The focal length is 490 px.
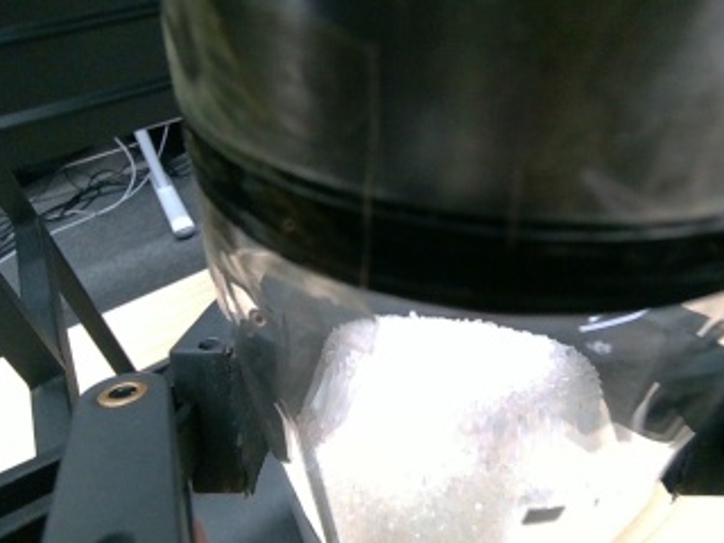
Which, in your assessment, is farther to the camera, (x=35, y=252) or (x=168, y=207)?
(x=168, y=207)

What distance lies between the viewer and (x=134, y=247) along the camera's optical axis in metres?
1.643

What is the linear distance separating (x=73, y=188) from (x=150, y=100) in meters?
2.052

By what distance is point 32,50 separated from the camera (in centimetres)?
20.3

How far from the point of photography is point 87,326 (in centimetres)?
31.4

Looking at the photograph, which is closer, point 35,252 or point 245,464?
point 245,464

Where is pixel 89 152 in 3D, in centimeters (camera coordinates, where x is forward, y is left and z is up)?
(201.1, 106.6, 46.7)

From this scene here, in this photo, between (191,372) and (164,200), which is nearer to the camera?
(191,372)

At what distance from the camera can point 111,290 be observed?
4.854 feet

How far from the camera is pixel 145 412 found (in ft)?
0.225

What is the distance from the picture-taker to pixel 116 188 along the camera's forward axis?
6.455 ft

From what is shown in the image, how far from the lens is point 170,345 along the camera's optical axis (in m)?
0.362

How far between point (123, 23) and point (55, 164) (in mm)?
2052

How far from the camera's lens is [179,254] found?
1.585 m

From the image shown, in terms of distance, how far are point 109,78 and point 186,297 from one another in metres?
0.211

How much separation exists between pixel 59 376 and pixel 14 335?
0.74 inches

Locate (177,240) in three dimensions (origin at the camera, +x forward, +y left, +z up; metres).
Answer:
(1.647, 0.595, 0.099)

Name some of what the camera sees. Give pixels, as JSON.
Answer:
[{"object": "metal lid", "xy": [510, 102]}]
